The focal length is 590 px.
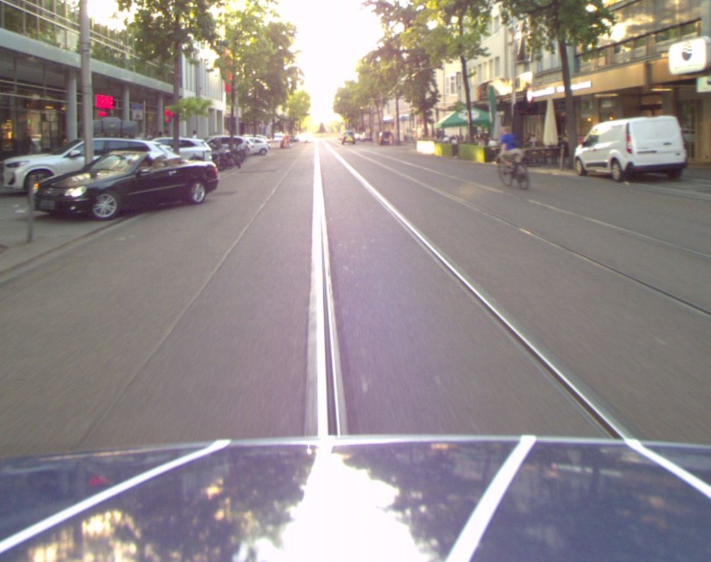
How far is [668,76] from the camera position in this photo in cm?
1906

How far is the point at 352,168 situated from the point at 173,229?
15914mm

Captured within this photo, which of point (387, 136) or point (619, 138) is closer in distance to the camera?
point (619, 138)

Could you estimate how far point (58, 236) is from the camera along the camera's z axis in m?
10.4

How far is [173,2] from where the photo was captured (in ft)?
61.5

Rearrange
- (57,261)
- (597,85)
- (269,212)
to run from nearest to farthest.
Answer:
(57,261) → (269,212) → (597,85)

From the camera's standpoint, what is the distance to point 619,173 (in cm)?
1718

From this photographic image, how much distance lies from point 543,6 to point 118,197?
1935 cm

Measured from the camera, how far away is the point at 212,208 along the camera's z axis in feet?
45.1

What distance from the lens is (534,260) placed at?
788 cm

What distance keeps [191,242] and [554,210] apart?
7415 millimetres

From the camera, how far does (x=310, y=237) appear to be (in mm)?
9560

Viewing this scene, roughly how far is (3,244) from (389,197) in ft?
28.2

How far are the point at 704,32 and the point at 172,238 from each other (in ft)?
65.6

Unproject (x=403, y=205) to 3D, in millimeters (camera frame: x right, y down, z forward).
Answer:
(1023, -1744, 13464)

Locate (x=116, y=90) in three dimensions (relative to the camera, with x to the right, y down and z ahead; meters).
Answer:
(-12.41, -9.65, 28.64)

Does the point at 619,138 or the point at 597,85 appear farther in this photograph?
the point at 597,85

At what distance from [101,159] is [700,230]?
14.0 metres

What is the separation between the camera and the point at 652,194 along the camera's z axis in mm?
15044

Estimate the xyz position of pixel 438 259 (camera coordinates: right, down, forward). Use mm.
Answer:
(1071, -332, 8074)

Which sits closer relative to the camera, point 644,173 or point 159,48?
point 644,173

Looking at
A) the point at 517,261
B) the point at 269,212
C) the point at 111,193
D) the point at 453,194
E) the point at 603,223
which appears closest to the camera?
the point at 517,261

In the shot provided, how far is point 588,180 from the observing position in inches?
748
